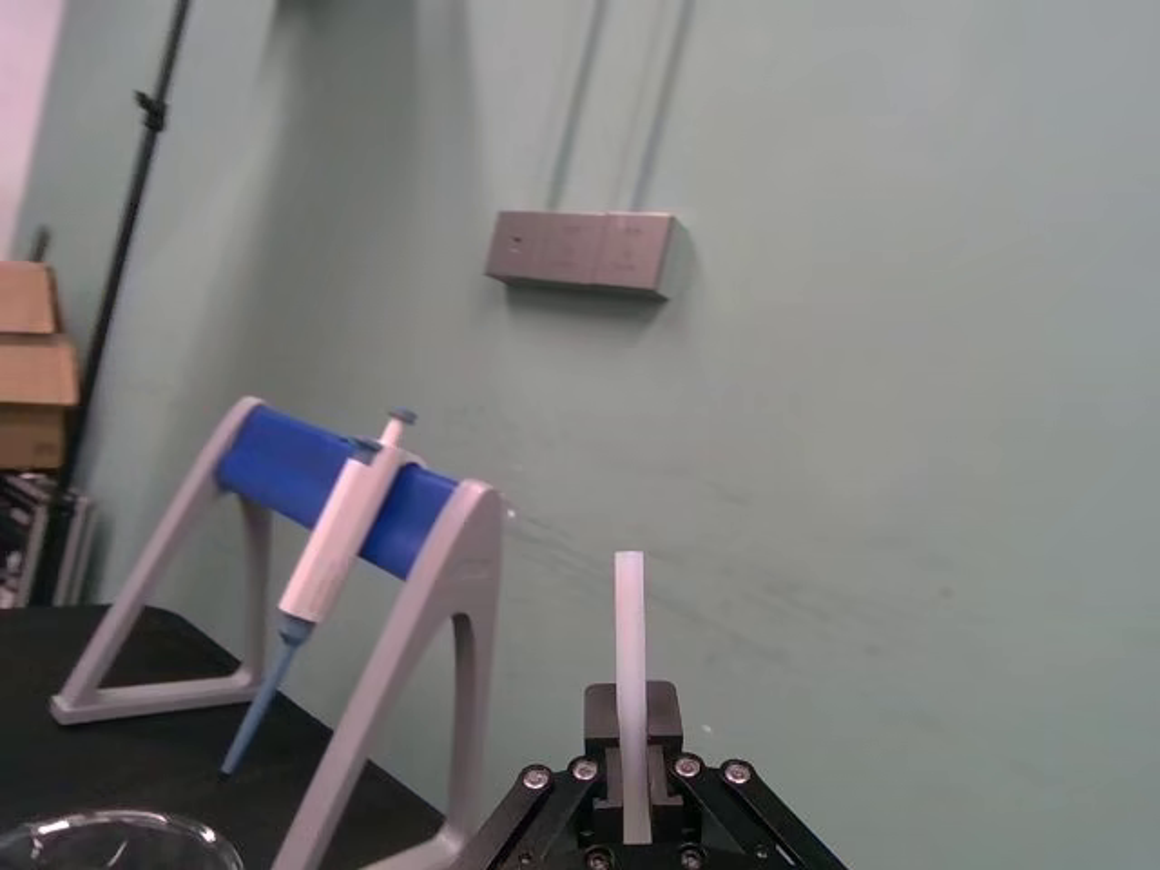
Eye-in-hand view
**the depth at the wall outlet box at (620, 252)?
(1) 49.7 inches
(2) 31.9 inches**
(2)

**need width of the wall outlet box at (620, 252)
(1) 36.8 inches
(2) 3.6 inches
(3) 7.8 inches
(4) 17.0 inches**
(2)

